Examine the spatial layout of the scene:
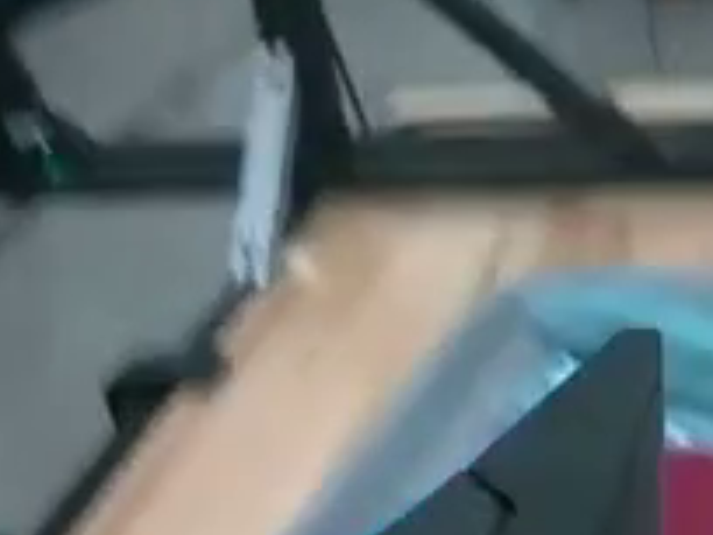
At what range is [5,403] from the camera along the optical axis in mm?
2236

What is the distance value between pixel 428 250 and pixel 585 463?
0.650 metres

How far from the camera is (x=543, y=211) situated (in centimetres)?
74.2

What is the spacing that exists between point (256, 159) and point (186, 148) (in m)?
0.148

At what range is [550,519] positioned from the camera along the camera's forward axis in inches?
2.68

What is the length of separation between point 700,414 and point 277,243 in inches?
12.88

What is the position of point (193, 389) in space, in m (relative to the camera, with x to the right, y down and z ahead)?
(-0.079, 0.063, 0.639)

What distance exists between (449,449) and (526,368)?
65 millimetres

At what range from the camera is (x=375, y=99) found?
2.991 ft

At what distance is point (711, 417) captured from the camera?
1.676 feet

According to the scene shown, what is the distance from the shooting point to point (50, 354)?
2355 mm

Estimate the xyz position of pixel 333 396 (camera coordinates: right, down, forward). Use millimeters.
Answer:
(-8, 65, 609)

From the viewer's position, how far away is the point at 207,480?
0.572 m

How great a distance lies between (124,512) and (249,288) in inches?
7.46

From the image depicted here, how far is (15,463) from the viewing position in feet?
6.755

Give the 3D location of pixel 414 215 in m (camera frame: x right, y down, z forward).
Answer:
(0.040, -0.035, 0.771)

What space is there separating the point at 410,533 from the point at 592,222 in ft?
2.177

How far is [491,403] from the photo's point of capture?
56.4cm
